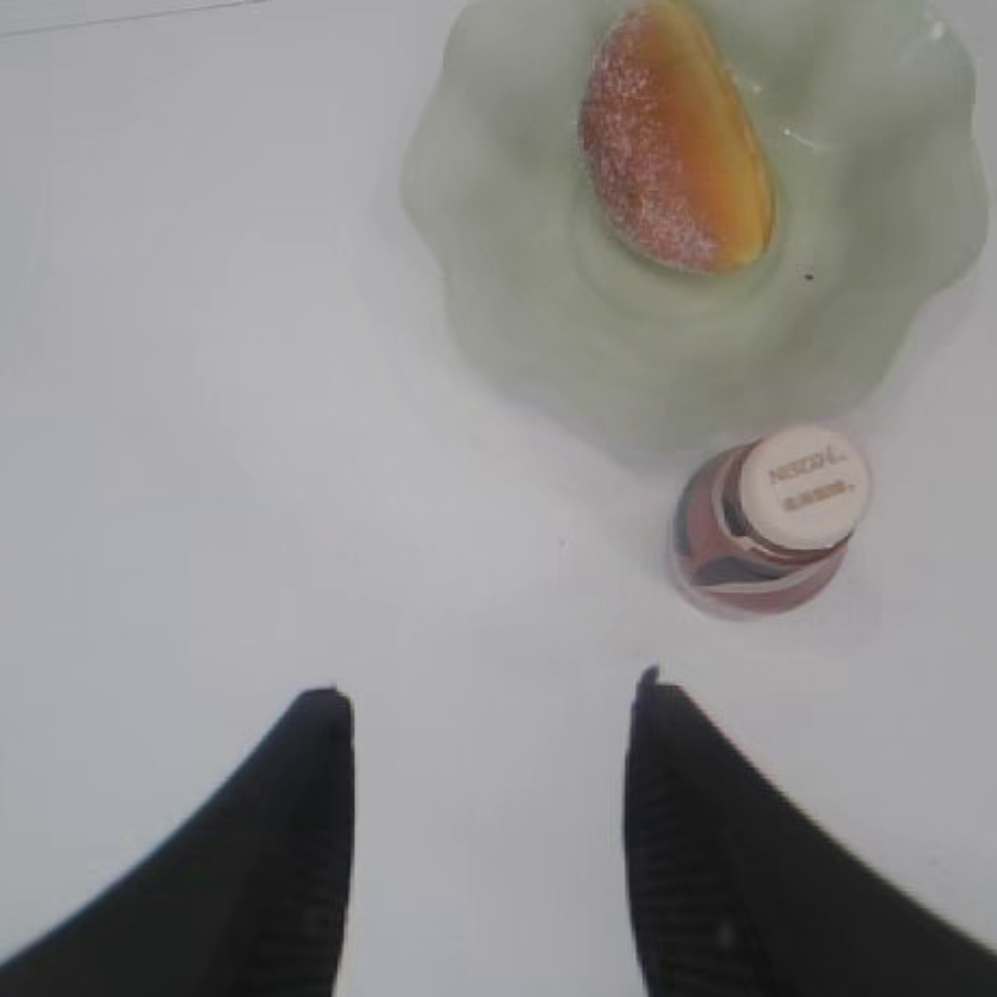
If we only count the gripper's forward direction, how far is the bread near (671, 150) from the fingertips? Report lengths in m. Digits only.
0.317

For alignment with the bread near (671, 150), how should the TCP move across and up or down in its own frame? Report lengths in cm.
right by 7.1 / up by 4.6

